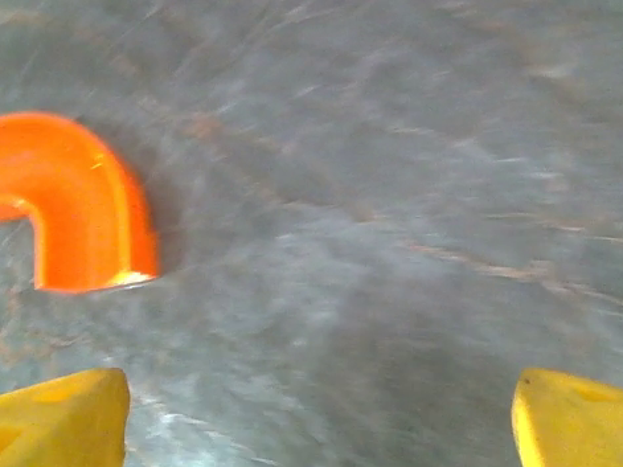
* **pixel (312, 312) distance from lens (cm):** 16.4
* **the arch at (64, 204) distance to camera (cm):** 17.6
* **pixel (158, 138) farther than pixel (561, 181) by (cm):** 2.9
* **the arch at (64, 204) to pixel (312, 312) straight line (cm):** 9.2
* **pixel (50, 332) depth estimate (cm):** 17.9
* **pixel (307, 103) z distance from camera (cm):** 18.0
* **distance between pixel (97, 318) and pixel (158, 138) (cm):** 6.6
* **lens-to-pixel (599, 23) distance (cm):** 16.8
